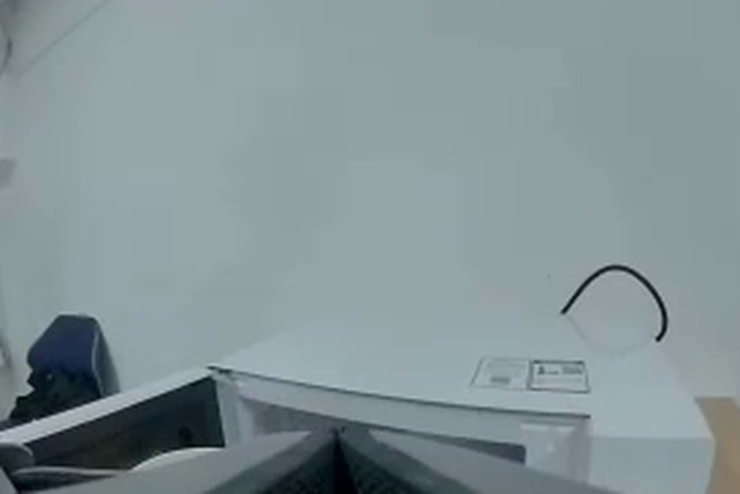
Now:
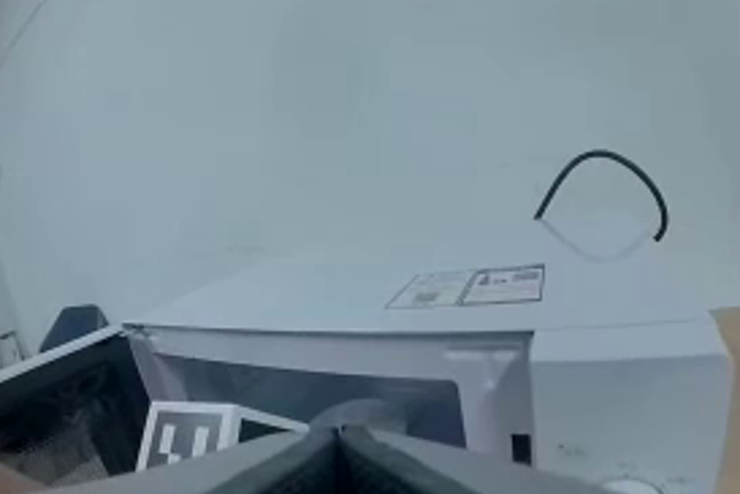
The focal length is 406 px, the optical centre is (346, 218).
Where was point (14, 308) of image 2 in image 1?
[4, 304]
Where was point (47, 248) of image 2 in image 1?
[52, 253]
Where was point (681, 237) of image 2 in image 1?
[678, 339]
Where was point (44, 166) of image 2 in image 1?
[65, 173]
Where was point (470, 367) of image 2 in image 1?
[537, 436]
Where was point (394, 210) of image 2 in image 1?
[417, 277]
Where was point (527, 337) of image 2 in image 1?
[583, 419]
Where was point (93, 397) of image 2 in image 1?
[177, 433]
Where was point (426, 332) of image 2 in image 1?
[509, 409]
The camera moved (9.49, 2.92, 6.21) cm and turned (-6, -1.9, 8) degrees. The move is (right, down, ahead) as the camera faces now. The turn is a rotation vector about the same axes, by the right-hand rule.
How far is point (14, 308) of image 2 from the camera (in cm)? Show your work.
Match in image 1: (4, 304)
Lens distortion: too large to triangulate
Estimated depth ≈ 182.0 cm
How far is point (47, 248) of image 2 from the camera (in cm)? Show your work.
Match in image 1: (52, 253)
Lens distortion: too large to triangulate
Estimated depth ≈ 152.3 cm
